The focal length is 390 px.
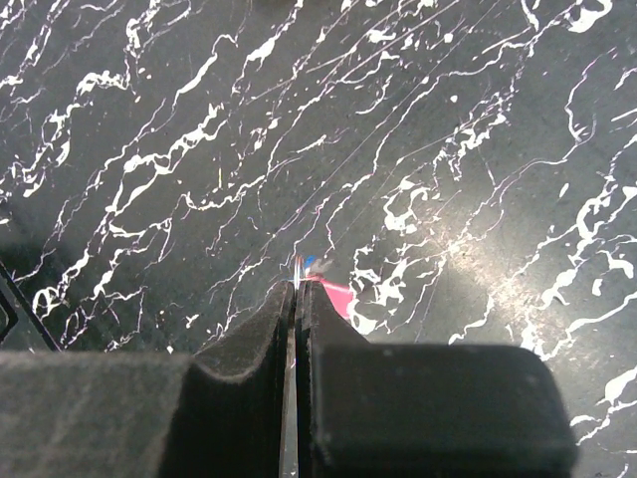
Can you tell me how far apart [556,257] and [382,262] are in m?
0.12

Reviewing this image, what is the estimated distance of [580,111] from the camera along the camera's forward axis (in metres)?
0.27

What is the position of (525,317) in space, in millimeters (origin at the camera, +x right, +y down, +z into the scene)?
(144, 52, 271)

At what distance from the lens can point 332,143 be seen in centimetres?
31.8

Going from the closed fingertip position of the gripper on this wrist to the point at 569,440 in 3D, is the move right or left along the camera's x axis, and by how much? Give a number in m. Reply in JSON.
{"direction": "right", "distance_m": 0.028}

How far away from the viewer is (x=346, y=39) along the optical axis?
32.1 cm

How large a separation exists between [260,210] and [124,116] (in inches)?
6.92

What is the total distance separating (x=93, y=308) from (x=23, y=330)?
9.6cm

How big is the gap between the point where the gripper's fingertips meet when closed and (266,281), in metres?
0.18

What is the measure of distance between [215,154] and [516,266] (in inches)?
10.25

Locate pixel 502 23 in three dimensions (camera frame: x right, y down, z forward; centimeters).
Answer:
(13.6, -16.3, 28.8)

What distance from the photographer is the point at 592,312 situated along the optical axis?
10.24 inches

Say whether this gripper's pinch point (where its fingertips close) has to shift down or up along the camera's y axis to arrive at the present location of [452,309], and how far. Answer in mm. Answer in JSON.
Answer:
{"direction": "down", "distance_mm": 32}

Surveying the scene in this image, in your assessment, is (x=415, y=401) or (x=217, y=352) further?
(x=217, y=352)

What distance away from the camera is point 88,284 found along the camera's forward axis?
1.239 ft

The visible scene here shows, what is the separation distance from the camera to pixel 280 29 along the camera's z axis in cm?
33.8

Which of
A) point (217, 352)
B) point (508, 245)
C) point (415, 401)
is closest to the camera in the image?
point (415, 401)

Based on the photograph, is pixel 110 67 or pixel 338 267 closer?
pixel 338 267

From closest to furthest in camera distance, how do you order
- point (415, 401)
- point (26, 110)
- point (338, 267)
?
point (415, 401), point (338, 267), point (26, 110)

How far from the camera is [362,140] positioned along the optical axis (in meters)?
0.31

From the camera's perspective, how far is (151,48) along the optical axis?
375 mm

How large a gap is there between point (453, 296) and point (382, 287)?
0.05 meters

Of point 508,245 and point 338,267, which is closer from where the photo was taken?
point 508,245

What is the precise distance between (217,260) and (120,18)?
0.882 ft

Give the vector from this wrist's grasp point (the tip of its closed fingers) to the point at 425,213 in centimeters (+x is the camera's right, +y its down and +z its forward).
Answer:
(8.8, -3.9, 14.5)

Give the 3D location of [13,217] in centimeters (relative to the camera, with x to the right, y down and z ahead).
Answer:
(-32.5, -2.7, 41.1)

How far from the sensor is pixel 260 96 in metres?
0.34
